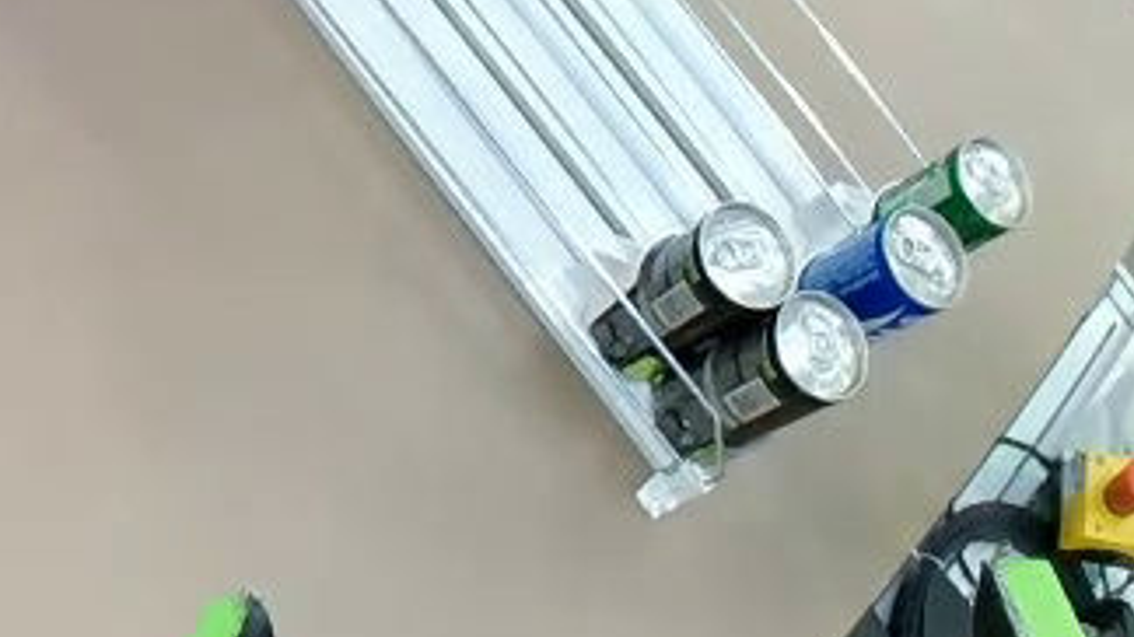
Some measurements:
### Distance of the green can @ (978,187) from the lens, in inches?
~24.2 in.

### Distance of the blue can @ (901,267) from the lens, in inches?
~22.6 in.

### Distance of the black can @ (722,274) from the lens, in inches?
~21.6 in.

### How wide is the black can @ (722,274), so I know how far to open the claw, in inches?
~2.0 in.

